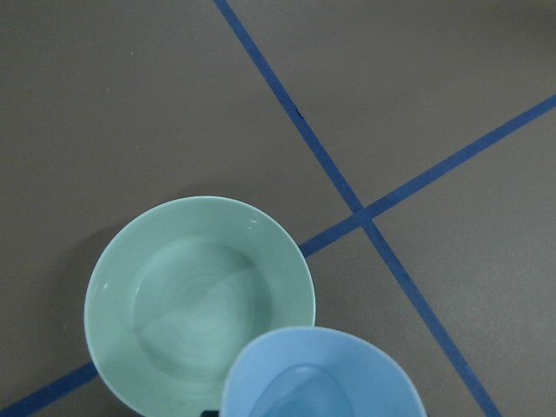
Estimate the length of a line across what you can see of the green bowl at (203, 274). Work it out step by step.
Real size ≈ 12.0 cm
Edges: (102, 378), (277, 224)
Apparent size = √((277 − 102)² + (378 − 224)²) = 233 px
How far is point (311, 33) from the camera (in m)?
0.345
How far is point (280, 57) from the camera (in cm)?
33.0
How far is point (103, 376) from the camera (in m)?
0.196
